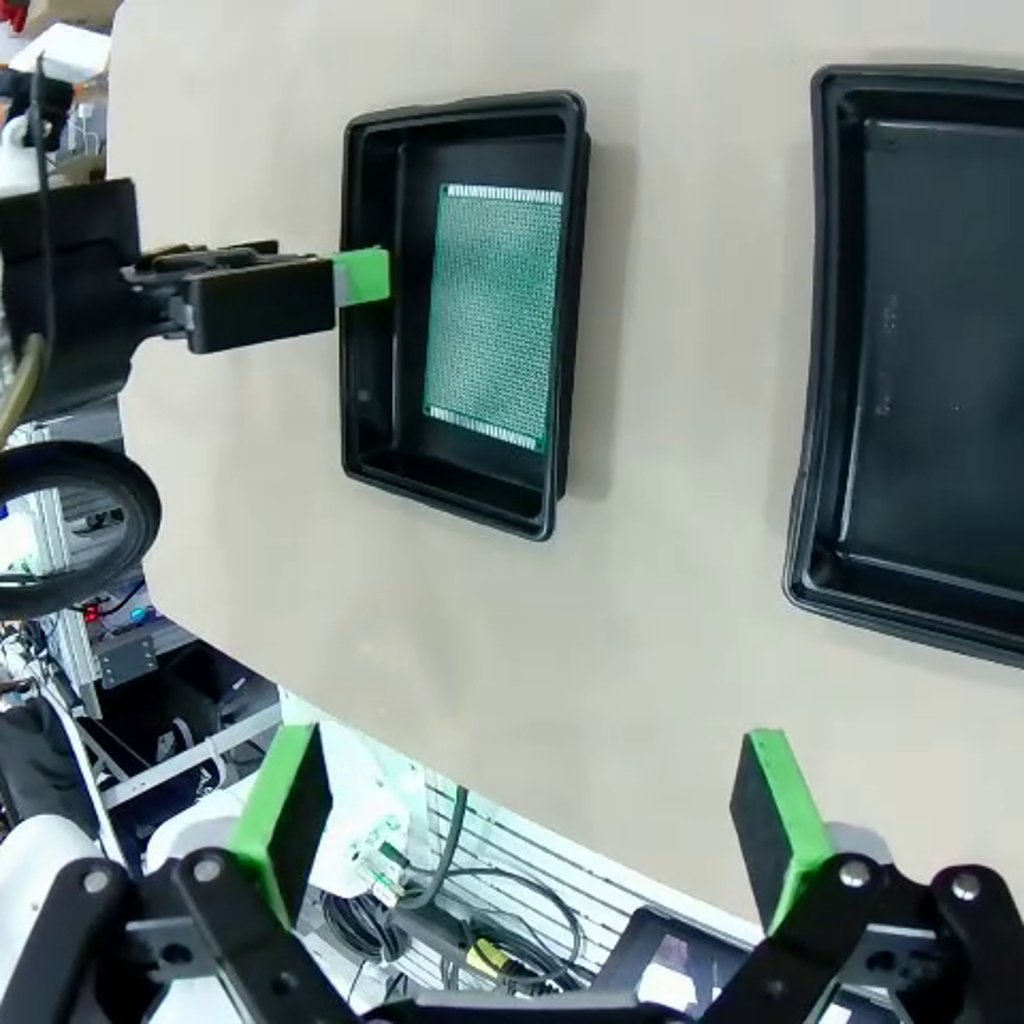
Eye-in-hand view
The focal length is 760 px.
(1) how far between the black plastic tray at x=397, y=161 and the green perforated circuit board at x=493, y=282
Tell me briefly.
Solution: Estimated: 8.9 centimeters.
